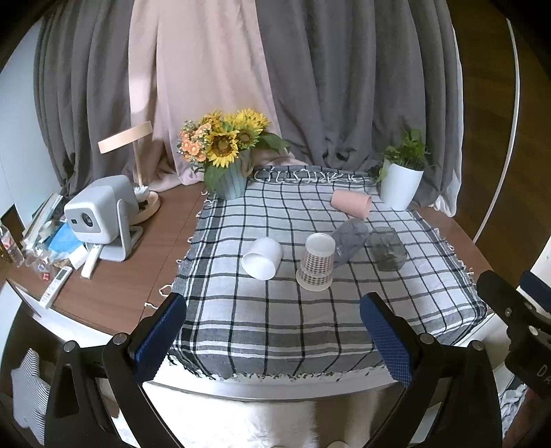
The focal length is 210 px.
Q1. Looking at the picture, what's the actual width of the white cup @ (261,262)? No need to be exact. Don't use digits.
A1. Sixty-three millimetres

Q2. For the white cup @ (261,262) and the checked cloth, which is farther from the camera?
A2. The white cup

